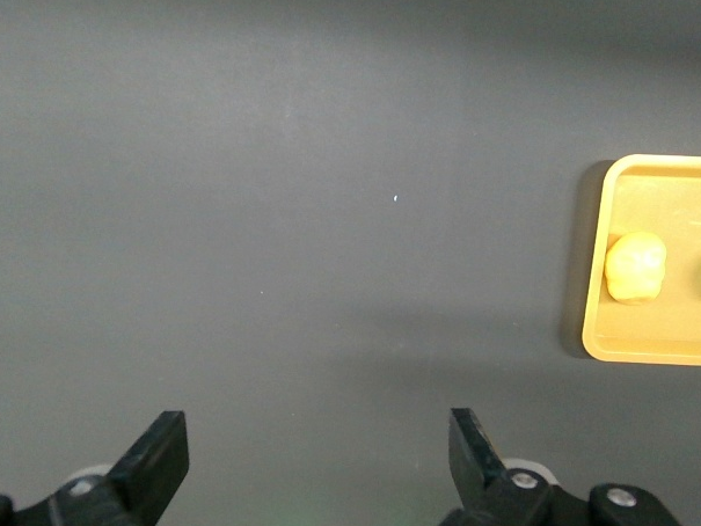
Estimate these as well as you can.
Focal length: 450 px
The photo places the potato near [635, 268] at a depth of 53.8 centimetres.
The potato near [635, 268] and the tray near [651, 343] are 13.5 centimetres apart.
The distance from the camera to the tray near [651, 343] is 60.1 centimetres.
In camera coordinates, the surface at [603, 366] has a depth of 61.3 centimetres.
Seen from the camera, the surface at [78, 21] lies at a depth of 56.3 centimetres.
